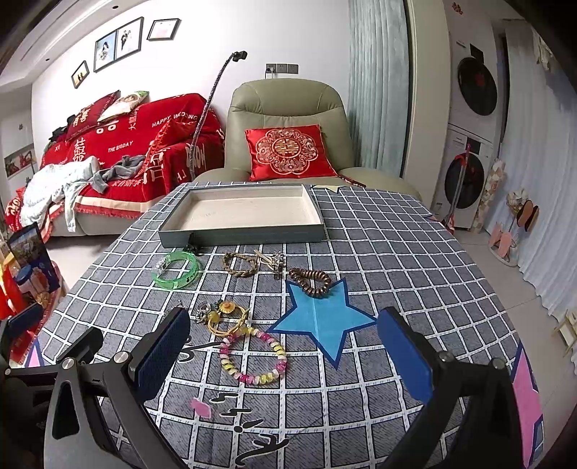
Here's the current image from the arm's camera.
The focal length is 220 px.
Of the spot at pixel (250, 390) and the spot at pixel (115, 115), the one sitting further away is the spot at pixel (115, 115).
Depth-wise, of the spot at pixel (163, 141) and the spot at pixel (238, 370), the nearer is the spot at pixel (238, 370).
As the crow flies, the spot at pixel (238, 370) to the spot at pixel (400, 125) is 1255 mm.
